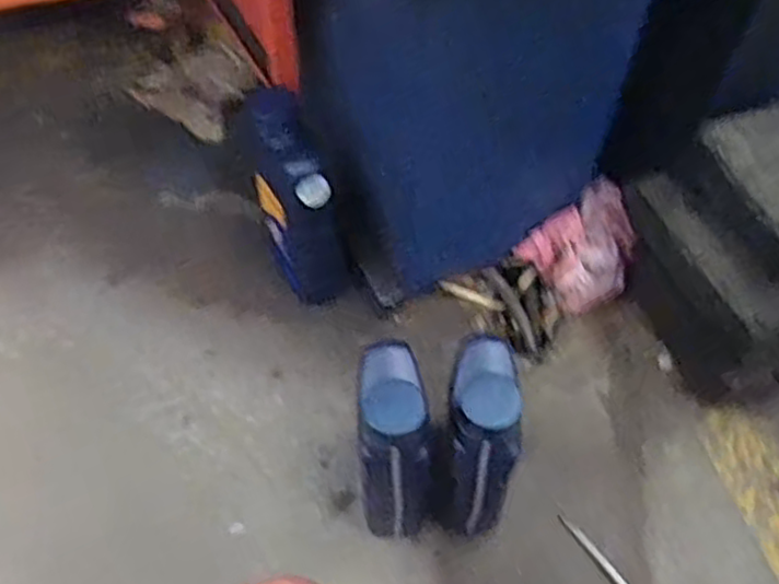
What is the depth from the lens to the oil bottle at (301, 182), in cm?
82.2
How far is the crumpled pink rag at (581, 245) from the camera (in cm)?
87.6
